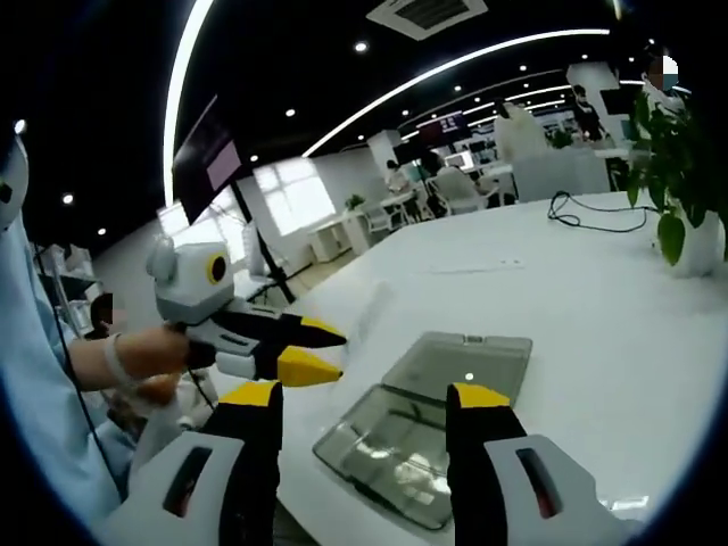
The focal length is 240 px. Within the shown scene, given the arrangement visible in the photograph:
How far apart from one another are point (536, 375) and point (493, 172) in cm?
284.7

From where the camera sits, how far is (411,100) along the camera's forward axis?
4.10 meters

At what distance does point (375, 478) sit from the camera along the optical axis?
0.19 metres

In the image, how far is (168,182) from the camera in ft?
8.84

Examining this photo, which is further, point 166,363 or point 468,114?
point 468,114

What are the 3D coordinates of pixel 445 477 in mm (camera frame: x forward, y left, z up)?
(163, -77, -189)

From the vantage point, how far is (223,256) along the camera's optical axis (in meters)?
0.19

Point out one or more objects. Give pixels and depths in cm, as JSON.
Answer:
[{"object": "box", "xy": [398, 449], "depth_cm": 21.7}]

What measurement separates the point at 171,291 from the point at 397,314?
1.384ft

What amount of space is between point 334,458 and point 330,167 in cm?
615.8

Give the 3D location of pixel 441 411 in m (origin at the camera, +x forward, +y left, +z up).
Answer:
(0.216, -0.081, -0.137)

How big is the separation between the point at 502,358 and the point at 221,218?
5.14m

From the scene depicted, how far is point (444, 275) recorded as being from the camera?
578 millimetres

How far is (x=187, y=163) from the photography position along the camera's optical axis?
823 millimetres

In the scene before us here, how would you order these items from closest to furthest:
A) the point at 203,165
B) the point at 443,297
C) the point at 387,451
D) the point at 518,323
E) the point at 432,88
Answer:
the point at 387,451, the point at 518,323, the point at 443,297, the point at 203,165, the point at 432,88

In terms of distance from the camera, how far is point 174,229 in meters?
3.54

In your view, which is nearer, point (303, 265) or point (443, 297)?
point (443, 297)

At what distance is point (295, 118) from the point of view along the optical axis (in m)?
3.75
